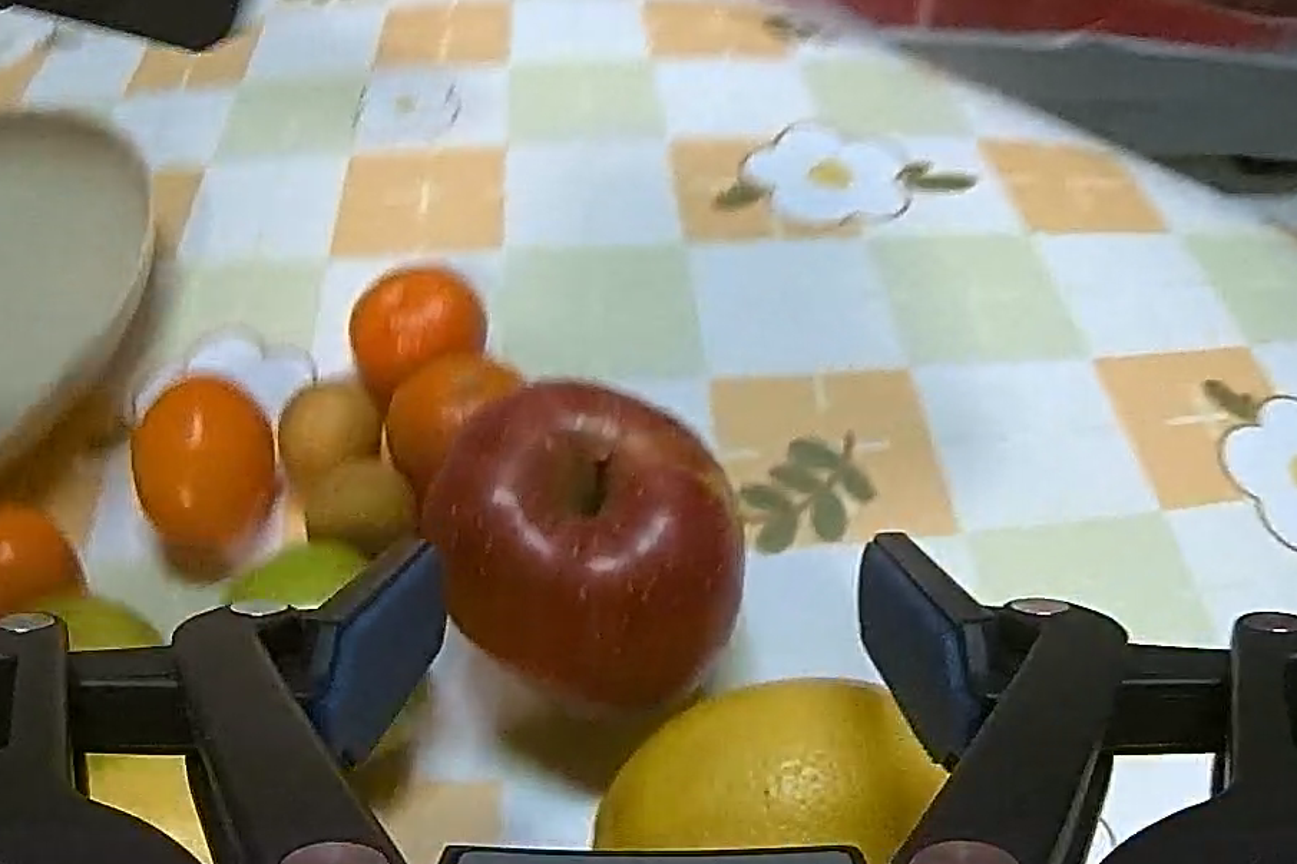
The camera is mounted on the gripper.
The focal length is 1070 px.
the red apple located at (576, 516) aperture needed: 2.5 inches.
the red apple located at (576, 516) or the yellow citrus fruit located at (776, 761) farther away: The red apple.
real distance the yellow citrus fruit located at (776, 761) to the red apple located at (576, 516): 2.3 inches.
